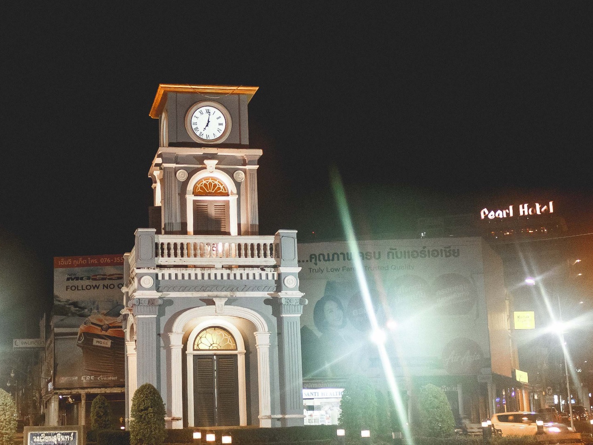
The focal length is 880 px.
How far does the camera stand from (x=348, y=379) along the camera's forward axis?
26.0 metres

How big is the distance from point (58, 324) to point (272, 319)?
37.4m

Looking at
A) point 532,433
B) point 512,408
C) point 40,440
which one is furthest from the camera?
point 512,408

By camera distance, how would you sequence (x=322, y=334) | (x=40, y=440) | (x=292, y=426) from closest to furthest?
(x=40, y=440), (x=292, y=426), (x=322, y=334)

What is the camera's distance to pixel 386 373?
154 feet

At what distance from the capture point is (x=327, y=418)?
49755mm

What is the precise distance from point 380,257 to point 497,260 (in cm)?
951

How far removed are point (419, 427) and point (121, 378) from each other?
4000 centimetres

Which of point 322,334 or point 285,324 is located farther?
point 322,334

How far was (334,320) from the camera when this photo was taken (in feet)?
167

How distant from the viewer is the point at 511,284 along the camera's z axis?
80067 mm

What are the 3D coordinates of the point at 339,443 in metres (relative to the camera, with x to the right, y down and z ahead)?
(1.16, 6.08, 24.58)

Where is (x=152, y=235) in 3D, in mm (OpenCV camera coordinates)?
(-4616, 428, 28016)

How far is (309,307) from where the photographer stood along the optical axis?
51.3 meters

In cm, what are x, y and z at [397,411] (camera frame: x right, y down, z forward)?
(394, 745, 3541)

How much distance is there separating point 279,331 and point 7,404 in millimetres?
8944

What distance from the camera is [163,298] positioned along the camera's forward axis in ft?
92.3

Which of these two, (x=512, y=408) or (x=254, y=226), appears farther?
(x=512, y=408)

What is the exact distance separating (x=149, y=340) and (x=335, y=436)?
21.7ft

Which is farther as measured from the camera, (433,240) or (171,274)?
(433,240)

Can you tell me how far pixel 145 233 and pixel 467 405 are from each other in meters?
29.8

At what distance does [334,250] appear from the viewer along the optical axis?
51910mm

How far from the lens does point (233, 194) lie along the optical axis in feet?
100.0
